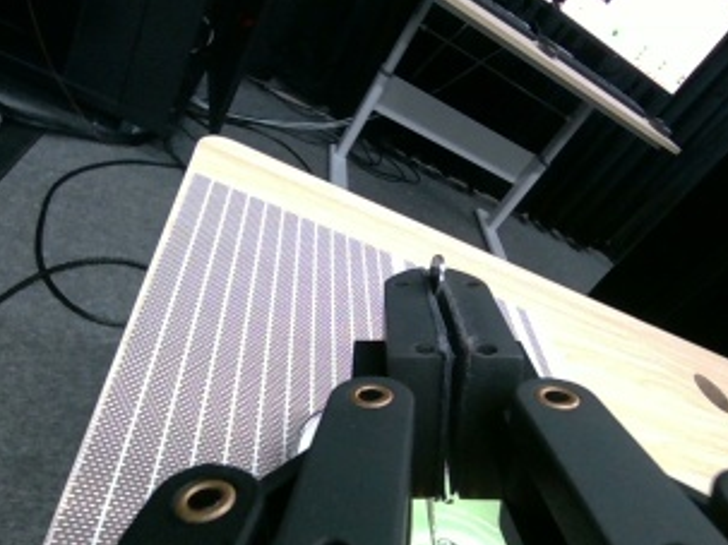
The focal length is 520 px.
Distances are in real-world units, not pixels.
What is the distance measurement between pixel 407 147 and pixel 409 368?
8.154ft

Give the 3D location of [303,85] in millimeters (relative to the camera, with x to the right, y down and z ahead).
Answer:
(-259, -816, 2286)

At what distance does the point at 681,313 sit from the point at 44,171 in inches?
73.30

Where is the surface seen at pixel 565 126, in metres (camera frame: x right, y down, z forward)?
(0.791, -0.574, 2.011)

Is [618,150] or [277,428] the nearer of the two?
[277,428]

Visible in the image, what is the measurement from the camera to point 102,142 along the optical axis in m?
1.439

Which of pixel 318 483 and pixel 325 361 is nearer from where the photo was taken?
pixel 318 483

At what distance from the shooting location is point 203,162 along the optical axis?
0.368 meters

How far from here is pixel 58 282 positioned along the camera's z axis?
1.051 metres

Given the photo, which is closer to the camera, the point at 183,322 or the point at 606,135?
the point at 183,322

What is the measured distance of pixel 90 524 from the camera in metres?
0.177

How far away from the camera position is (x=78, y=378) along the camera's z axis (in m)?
0.928

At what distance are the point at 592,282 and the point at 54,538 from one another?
2.657m

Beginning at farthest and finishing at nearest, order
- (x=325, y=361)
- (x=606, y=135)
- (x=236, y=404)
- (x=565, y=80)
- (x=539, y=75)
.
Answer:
(x=606, y=135)
(x=539, y=75)
(x=565, y=80)
(x=325, y=361)
(x=236, y=404)

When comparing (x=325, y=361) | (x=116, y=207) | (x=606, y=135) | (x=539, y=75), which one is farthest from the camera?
(x=606, y=135)

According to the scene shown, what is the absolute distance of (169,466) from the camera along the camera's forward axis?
0.668 ft

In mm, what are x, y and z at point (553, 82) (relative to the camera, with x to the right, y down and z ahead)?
(783, -782, 2118)

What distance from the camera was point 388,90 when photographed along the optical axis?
1.944 meters

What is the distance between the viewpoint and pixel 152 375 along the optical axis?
9.02 inches

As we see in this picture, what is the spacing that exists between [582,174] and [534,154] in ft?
1.642

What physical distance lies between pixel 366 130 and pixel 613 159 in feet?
3.899

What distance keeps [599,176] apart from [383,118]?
109.7 centimetres

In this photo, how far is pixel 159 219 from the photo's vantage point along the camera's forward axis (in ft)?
4.366
